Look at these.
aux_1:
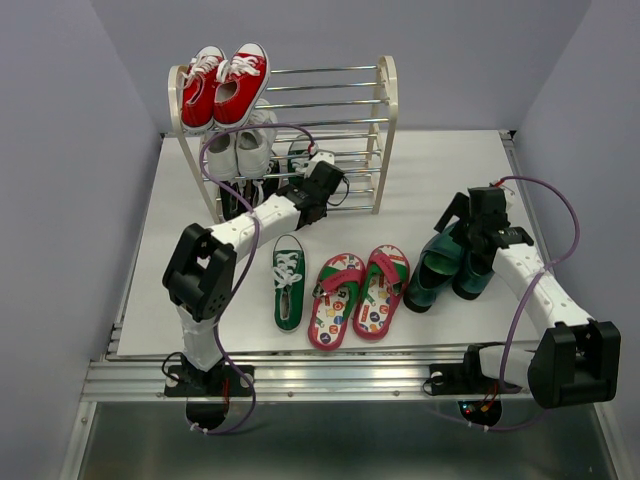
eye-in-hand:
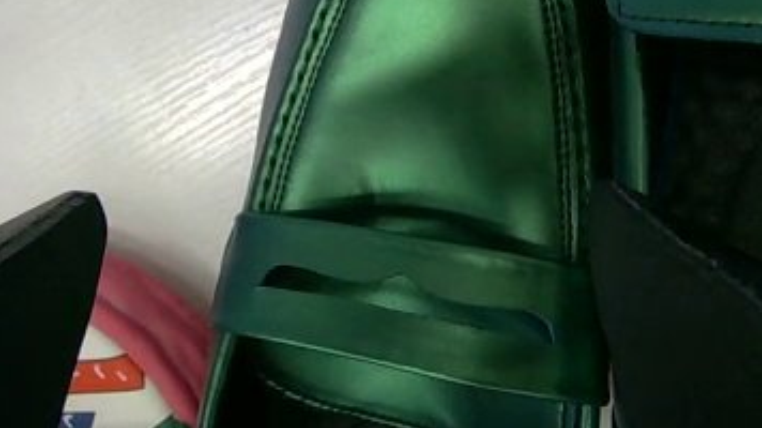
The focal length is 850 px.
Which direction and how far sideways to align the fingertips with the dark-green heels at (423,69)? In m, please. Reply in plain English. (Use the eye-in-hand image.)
Around 0.017 meters to the right.
